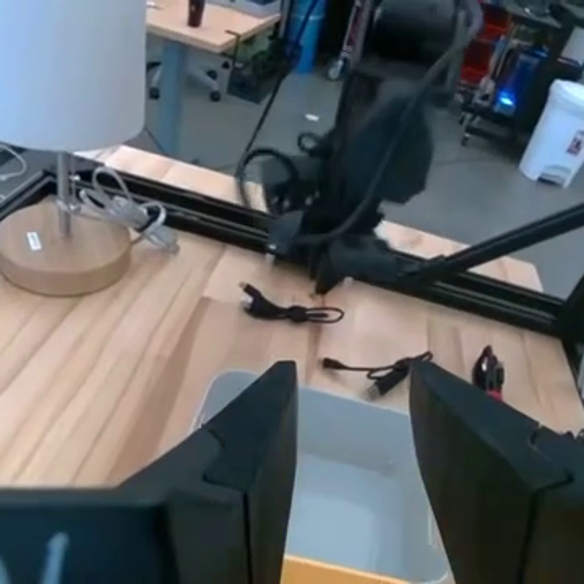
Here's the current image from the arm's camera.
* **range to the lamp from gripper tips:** 16.8 inches
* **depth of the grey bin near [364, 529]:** 17.2 inches
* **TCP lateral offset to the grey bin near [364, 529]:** Right: 1.4 inches
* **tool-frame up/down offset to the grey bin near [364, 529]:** Down: 10.9 inches
